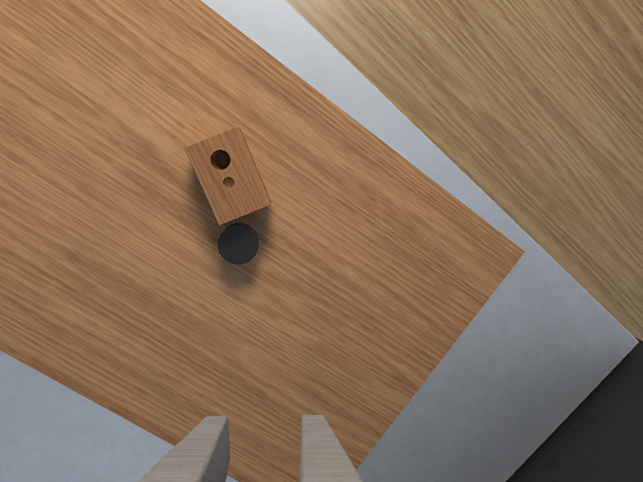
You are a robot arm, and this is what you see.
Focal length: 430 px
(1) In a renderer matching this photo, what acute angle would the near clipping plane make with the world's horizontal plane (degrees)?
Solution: About 11 degrees.
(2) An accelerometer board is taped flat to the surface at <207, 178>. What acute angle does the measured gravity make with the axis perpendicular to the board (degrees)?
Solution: About 0 degrees.
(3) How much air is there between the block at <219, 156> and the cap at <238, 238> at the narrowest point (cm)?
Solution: About 0.6 centimeters.
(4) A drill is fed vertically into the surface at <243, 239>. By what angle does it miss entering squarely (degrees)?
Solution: About 0 degrees.
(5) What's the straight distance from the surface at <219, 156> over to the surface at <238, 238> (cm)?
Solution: About 9.1 centimeters.
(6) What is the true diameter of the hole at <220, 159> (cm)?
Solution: About 2.0 centimeters.
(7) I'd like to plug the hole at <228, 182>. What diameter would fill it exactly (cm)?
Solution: About 1.1 centimeters.
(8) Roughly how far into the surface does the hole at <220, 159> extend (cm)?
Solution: About 2.9 centimeters.
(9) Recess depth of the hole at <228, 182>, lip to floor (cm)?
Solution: About 0.5 centimeters.
